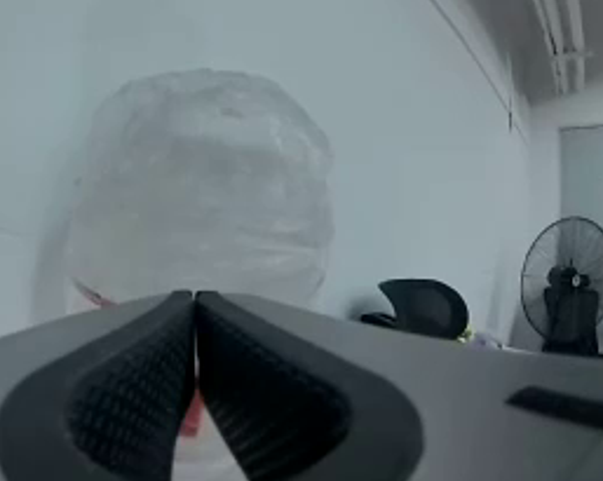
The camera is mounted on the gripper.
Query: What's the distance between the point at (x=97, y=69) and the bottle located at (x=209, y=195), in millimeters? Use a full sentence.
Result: The estimated distance from the bottle located at (x=209, y=195) to the point at (x=97, y=69) is 279 millimeters.
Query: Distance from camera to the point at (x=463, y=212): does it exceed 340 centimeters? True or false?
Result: False.
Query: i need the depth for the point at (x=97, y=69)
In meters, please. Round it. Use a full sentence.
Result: From the lens, the point at (x=97, y=69) is about 0.35 meters away.
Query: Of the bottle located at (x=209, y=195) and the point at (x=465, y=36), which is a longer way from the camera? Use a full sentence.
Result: Comparing the bottle located at (x=209, y=195) with the point at (x=465, y=36), the object at greater depth is the point at (x=465, y=36).
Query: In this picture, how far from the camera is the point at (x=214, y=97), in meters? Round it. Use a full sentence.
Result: In camera coordinates, the point at (x=214, y=97) has a depth of 0.24 meters.
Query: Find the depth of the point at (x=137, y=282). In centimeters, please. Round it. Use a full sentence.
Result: The camera sees the point at (x=137, y=282) at a depth of 24 centimeters.
